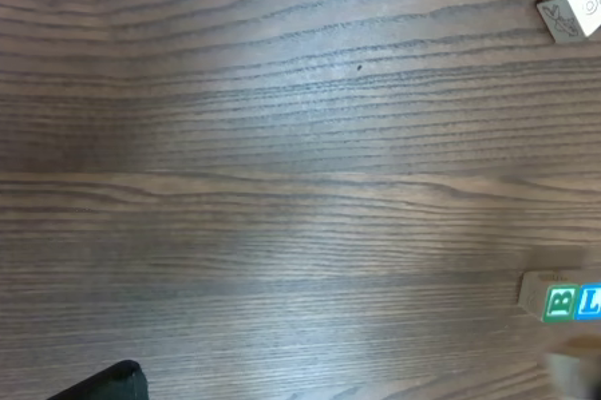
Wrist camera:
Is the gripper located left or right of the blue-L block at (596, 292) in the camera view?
left
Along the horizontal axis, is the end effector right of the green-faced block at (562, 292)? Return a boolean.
false
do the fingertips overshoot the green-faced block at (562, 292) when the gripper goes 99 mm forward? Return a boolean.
false
